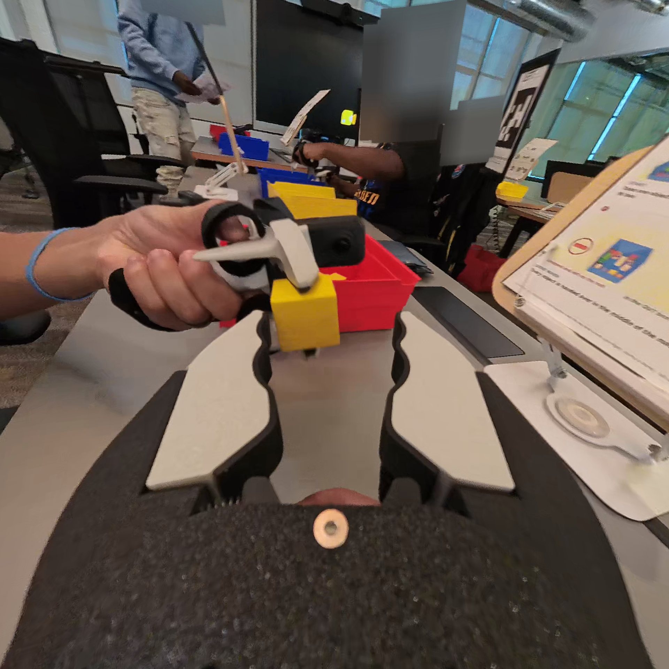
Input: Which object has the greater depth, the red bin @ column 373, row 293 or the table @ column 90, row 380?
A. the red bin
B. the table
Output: A. the red bin
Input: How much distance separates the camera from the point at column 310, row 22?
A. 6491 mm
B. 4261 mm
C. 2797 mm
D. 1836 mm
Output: C. 2797 mm
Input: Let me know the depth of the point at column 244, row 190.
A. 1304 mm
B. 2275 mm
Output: A. 1304 mm
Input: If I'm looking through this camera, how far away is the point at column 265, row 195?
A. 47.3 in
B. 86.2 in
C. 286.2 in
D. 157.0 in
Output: A. 47.3 in
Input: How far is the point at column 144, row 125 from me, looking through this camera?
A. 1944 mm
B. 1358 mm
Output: A. 1944 mm
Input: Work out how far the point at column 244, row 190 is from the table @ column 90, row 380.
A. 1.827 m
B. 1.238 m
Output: B. 1.238 m
